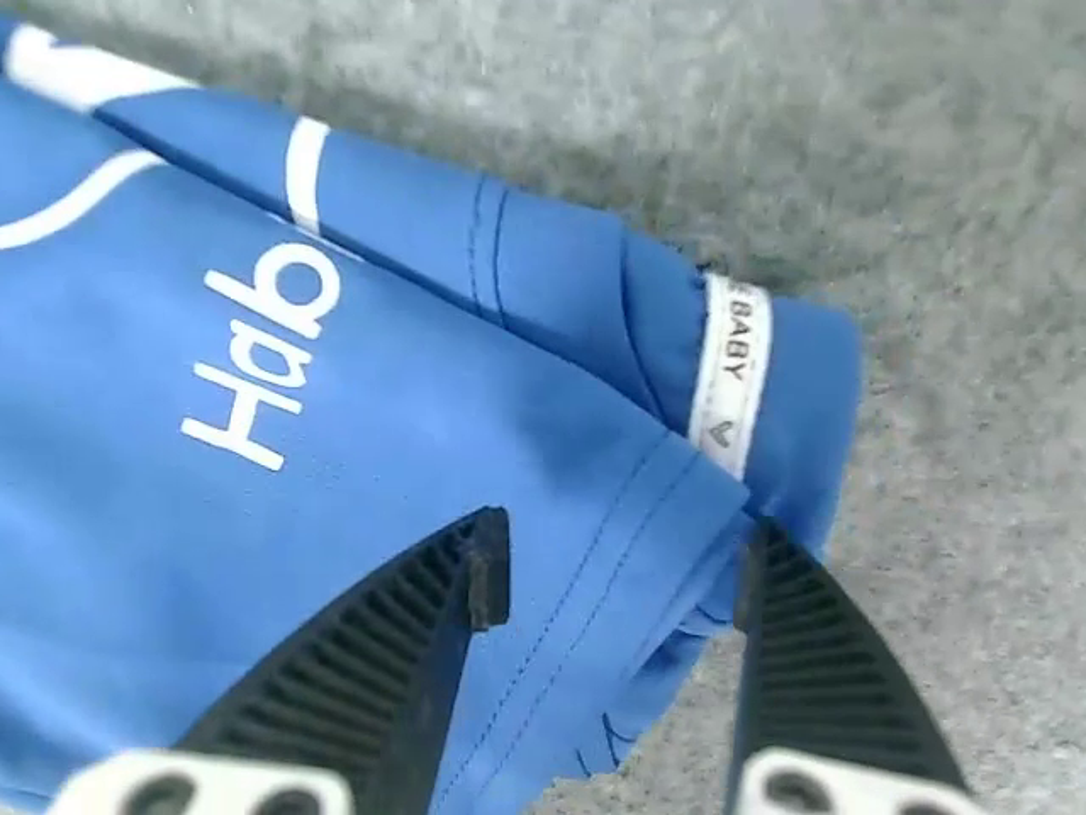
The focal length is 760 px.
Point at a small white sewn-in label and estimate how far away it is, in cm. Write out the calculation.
Pixel: (737, 340)
Opposite edges: (721, 463), (741, 285)
Size in pixels = sqrt((741 - 721)^2 + (463 - 285)^2) = 179 px
True size: about 3.0 cm
Depth = focal length * true size / size in pixels = 760 * 3.0 / 179 = 12.7 cm
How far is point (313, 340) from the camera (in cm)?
12.4
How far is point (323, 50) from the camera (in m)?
0.131
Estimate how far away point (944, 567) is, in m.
0.171
